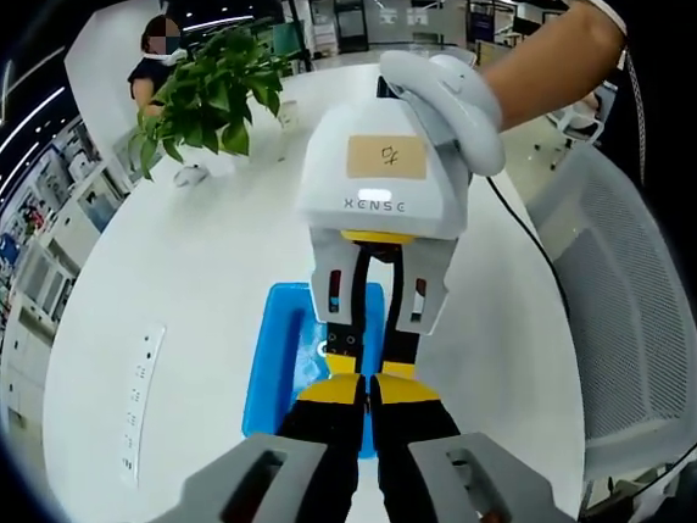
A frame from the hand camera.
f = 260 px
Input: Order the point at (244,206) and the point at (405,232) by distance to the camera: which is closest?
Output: The point at (405,232).
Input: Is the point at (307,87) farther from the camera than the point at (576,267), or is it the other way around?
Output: The point at (307,87).
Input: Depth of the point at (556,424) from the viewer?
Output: Around 16.5 centimeters.
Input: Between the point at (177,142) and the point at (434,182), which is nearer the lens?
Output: The point at (434,182).
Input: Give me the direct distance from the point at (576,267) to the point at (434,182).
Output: Around 36.7 centimeters.
